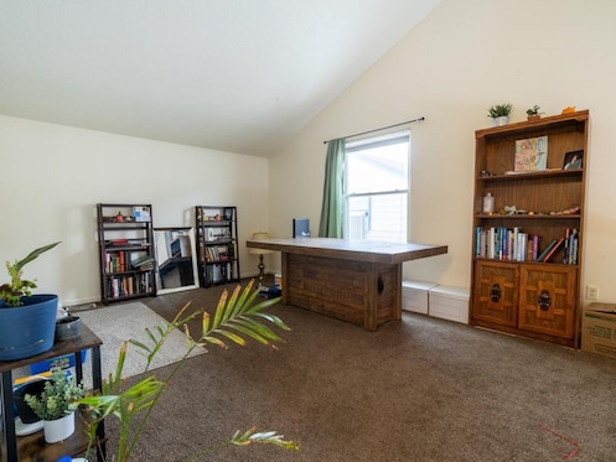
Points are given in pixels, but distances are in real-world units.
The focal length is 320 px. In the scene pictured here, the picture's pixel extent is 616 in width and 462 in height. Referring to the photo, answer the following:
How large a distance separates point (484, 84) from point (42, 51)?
156 inches

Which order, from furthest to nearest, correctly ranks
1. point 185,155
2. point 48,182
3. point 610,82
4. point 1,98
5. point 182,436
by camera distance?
point 185,155, point 48,182, point 1,98, point 610,82, point 182,436

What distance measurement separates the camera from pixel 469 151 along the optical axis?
329 centimetres

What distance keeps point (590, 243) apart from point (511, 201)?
67 centimetres

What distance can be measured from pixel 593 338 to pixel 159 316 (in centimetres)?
379

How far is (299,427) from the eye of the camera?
5.18 ft

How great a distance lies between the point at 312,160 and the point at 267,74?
152 centimetres

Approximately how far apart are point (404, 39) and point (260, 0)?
1803 mm

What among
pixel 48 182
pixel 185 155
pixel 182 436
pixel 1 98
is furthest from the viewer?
pixel 185 155

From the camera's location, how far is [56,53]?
2.67 metres

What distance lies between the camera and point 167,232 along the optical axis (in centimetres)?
449

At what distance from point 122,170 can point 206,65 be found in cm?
187

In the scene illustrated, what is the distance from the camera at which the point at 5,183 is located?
10.9 ft

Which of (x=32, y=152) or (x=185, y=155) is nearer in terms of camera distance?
(x=32, y=152)

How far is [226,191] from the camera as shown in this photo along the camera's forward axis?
5183 millimetres

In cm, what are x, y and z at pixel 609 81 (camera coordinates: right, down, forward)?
(233, -116, 254)

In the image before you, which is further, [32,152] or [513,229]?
[32,152]

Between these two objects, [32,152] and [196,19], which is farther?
[32,152]

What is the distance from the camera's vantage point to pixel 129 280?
4.05 metres

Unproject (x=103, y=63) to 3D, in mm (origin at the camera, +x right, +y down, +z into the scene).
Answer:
(-1872, -1528, 2893)

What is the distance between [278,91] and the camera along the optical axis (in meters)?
3.93

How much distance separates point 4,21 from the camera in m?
2.29

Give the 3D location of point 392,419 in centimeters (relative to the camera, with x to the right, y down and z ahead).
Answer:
(43, 97, 166)
